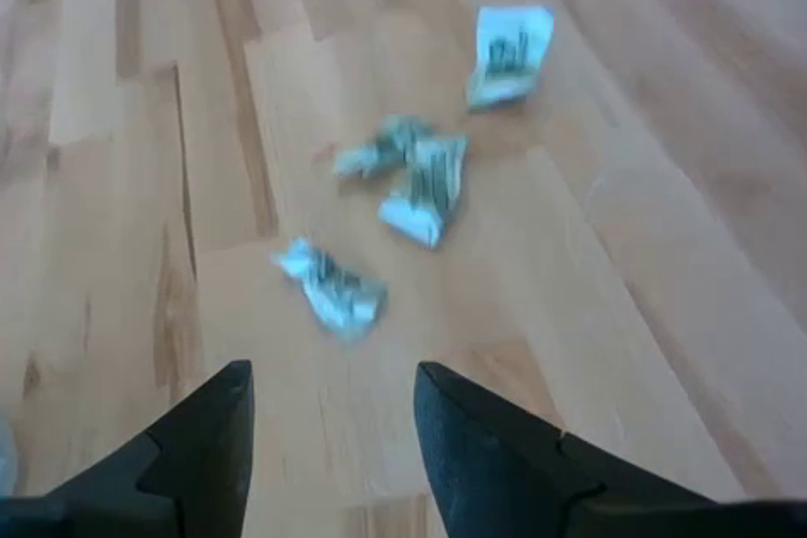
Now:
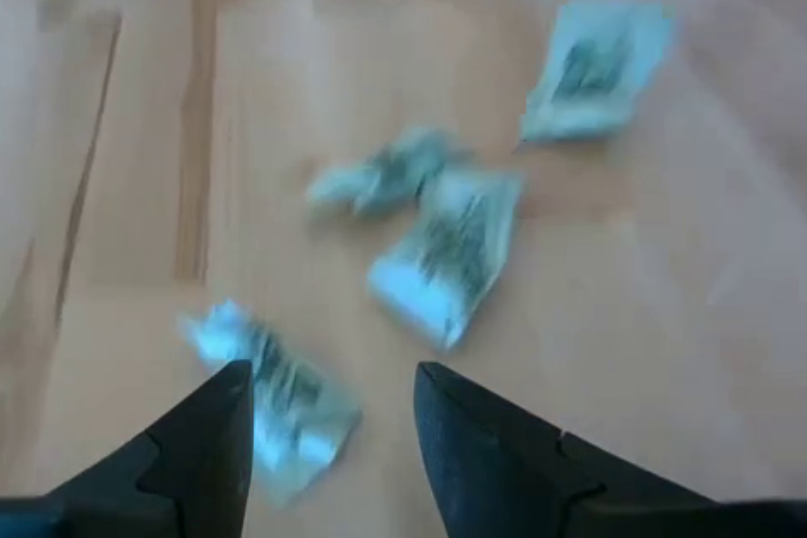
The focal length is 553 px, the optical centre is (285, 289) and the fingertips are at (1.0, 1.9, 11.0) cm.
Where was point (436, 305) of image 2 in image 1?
[421, 223]
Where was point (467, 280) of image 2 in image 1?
[438, 204]
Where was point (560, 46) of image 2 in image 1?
[485, 40]
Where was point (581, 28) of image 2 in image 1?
[495, 27]
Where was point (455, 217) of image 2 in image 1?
[427, 168]
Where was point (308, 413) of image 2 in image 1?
[356, 293]
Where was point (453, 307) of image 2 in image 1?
[431, 222]
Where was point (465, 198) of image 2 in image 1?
[432, 155]
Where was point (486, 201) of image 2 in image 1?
[445, 154]
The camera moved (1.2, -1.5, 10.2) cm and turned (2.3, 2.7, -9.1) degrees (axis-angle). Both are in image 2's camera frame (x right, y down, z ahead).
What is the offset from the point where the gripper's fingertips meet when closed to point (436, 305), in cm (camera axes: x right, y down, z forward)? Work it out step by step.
In image 1: (421, 223)
Lens distortion: small
With the camera's turn undone = (421, 223) rotated by (-2.3, -2.7, 9.1) degrees = (400, 266)
Disparity in y = 266 - 305 = -39 px
Pixels from centre = 266 - 289 = -23 px
Depth = (focal length * move down - pixels from centre * move ahead) / disparity = (553 * (-1.5) - (-23) * 10.2) / (-39) = (-829.5 - (-234.6)) / (-39) = -594.9 / (-39) = 15.3 cm
Right of the camera = (x - centre x) * depth / focal length = (436 - 285) * 15.3 / 553 = 4.2 cm
Down from the camera = (y - centre y) * depth / focal length = (305 - 289) * 15.3 / 553 = 0.4 cm
Offset = (right, down, depth) - fingertips = (4.2, 0.4, 15.3) - (1.0, 1.9, 11.0) = (3.2, -1.5, 4.3) cm
Would the fingertips close on that exact spot? no
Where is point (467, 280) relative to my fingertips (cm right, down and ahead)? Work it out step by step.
In image 1: (438, 204)
Lens distortion: small
With the camera's turn undone = (438, 204) rotated by (-2.3, -2.7, 9.1) degrees = (419, 250)
Disparity in x = 419 - 467 = -48 px
Pixels from centre = 419 - 285 = 134 px
Depth = (focal length * move right - pixels from centre * move ahead) / disparity = (553 * 1.2 - 134 * 10.2) / (-48) = (663.6 - 1366.8) / (-48) = -703.2 / (-48) = 14.7 cm
Right of the camera = (x - centre x) * depth / focal length = (467 - 285) * 14.7 / 553 = 4.8 cm
Down from the camera = (y - centre y) * depth / focal length = (280 - 289) * 14.7 / 553 = -0.2 cm
Offset = (right, down, depth) - fingertips = (4.8, -0.2, 14.7) - (1.0, 1.9, 11.0) = (3.8, -2.1, 3.7) cm
Would the fingertips close on that exact spot? no
